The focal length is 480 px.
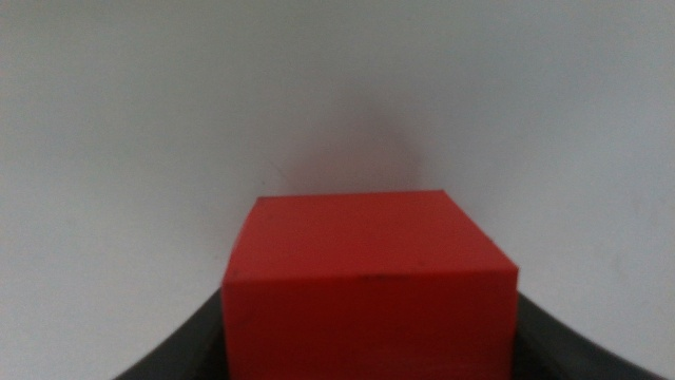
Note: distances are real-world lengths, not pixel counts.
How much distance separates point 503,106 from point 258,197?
0.07 metres

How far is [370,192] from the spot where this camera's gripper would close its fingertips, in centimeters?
3.1

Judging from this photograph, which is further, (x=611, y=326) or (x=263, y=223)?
(x=611, y=326)

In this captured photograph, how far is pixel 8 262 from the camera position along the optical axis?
0.13 metres

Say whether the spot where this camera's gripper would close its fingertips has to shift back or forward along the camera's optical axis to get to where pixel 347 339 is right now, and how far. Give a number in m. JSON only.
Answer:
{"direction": "back", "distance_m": 0.033}

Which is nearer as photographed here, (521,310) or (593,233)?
(521,310)

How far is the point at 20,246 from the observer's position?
0.13 meters

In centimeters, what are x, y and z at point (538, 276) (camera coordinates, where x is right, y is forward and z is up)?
(5.7, 14.0, -2.4)

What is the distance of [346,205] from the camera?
0.12m

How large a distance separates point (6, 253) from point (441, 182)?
0.390 ft

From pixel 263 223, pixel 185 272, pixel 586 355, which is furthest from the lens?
pixel 185 272

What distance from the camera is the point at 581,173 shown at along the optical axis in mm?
132

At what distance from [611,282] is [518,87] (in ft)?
0.21

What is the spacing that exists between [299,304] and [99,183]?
0.239 feet

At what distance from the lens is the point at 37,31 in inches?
4.54

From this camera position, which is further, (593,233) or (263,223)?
(593,233)

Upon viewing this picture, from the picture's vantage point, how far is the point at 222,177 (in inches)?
4.98

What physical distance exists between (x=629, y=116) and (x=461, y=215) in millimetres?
56

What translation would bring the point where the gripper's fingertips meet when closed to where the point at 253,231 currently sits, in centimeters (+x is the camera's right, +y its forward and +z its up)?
(-2.3, -1.4, 2.0)

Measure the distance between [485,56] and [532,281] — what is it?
0.07m

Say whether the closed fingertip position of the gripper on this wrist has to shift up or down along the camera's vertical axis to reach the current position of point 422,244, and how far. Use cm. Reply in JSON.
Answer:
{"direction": "up", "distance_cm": 1.8}

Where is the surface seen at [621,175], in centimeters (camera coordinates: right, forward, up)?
(7.7, 13.3, 0.5)

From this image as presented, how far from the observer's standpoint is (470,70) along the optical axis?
4.85 inches

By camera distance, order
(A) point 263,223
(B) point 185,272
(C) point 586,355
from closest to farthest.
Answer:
(C) point 586,355
(A) point 263,223
(B) point 185,272

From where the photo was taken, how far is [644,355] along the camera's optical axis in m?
0.15

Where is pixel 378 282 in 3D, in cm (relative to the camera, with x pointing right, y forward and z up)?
(0.6, 8.4, -1.6)

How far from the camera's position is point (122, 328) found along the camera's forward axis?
13.6 centimetres
